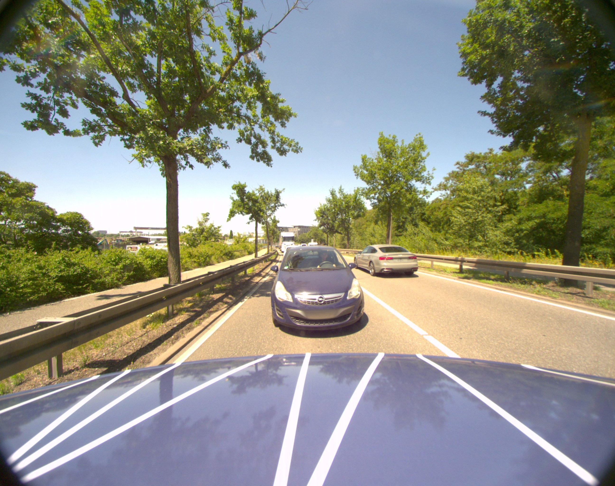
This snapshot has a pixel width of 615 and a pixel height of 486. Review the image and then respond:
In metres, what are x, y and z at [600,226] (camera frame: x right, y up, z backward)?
(14.61, 0.96, -10.80)

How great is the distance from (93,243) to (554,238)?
3282 cm

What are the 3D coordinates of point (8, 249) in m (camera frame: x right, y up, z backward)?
(-12.57, -0.17, -9.06)

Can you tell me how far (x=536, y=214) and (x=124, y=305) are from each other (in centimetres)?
2409

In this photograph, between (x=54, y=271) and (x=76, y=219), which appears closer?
(x=54, y=271)

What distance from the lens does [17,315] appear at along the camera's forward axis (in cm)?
469

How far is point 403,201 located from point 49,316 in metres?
21.3

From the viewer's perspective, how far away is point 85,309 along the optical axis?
5.33m

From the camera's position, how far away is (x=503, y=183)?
2102 cm

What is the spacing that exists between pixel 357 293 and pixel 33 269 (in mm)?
7901

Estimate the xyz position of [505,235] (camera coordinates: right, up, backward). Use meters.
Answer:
(17.98, 0.90, -19.78)

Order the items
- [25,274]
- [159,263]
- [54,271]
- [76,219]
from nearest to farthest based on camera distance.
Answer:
[25,274], [54,271], [159,263], [76,219]

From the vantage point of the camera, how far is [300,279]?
162 inches

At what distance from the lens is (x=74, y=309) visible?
5.26 meters

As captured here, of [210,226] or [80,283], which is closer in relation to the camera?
[80,283]

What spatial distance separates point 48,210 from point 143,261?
21.3ft

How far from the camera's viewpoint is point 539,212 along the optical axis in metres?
15.5

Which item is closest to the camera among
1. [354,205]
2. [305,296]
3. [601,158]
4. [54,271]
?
[305,296]

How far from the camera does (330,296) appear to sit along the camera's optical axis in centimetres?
348

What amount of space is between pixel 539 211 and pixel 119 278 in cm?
2492

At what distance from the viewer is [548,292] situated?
578 centimetres

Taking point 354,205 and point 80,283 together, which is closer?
point 80,283

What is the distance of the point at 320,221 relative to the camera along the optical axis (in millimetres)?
40659
